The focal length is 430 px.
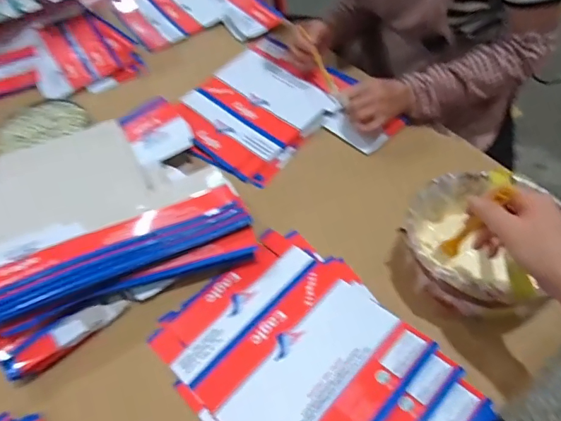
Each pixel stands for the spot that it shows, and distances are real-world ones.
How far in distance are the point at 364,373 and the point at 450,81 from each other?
0.518m

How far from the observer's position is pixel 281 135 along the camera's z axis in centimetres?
77.1

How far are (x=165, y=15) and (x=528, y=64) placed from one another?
815 mm

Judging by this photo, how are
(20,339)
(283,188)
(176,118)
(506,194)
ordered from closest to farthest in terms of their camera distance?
(506,194), (20,339), (176,118), (283,188)

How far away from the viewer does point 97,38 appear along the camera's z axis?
3.202 ft

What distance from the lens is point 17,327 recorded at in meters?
0.546

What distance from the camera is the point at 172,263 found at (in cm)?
62.0

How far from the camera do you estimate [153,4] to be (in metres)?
1.110

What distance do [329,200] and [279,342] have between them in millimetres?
373

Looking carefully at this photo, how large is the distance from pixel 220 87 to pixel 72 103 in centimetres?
30.6

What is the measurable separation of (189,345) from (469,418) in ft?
1.134

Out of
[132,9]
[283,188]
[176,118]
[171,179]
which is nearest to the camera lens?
[171,179]

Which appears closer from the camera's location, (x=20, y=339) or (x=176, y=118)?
(x=20, y=339)

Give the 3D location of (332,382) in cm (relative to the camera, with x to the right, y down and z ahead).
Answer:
(6.1, 20.3, 49.6)

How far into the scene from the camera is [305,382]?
508 mm

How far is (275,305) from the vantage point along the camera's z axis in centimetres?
57.6

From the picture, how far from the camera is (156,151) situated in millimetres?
726

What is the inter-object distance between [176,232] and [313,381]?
0.926ft

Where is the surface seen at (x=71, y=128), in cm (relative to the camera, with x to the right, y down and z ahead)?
(-39.7, -15.6, 83.5)

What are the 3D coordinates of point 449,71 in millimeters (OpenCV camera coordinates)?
(294, -241, 733)

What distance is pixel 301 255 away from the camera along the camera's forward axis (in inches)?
24.37

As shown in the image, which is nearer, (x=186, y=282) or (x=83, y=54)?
(x=186, y=282)
